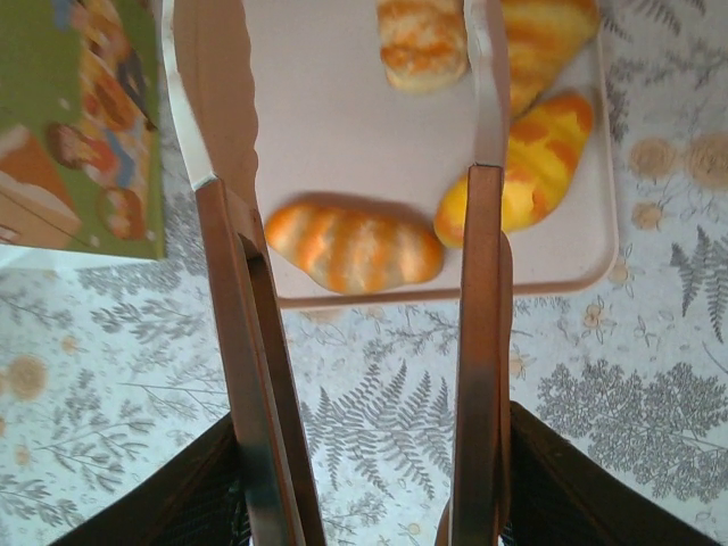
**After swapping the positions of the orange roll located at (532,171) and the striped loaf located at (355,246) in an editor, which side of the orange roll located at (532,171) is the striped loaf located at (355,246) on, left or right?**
right

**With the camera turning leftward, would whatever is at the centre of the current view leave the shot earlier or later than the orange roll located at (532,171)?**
later

